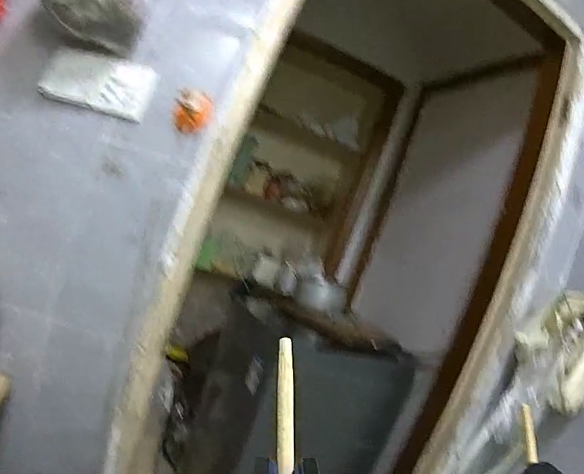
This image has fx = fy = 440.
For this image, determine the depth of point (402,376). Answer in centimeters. Seen from the camera, point (402,376) lies at a depth of 130.9cm.
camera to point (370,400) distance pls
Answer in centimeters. Measured from the camera, point (370,400) is 126.5cm away.
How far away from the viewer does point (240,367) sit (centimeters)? Seen from the camera, point (240,367) lies at a depth of 134.1cm.
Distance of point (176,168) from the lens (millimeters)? Along the camera's viewing axis, point (176,168) is 687mm out.
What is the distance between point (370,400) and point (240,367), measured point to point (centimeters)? distance from point (370,400) to point (240,367) is roughly 42.1cm
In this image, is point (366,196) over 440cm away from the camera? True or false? False
